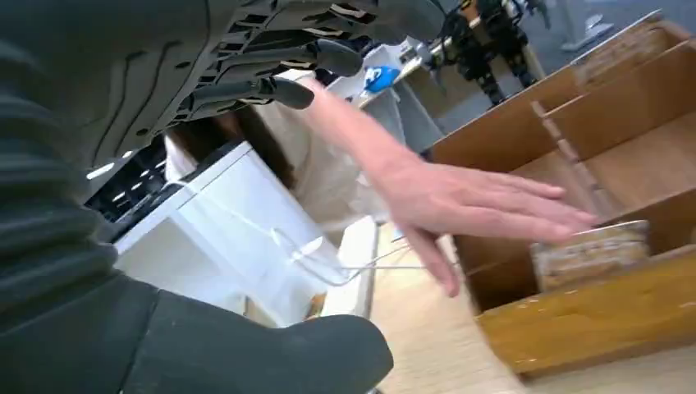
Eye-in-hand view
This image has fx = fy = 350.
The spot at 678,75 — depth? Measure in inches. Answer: 10.6 inches.
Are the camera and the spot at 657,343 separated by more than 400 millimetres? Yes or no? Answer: No.
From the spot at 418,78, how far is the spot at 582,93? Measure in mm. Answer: 2250 millimetres.
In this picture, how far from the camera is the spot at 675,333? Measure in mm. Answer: 203 millimetres.
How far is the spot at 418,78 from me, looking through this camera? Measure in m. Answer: 2.406 metres.
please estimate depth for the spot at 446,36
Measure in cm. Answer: 176.1 centimetres.
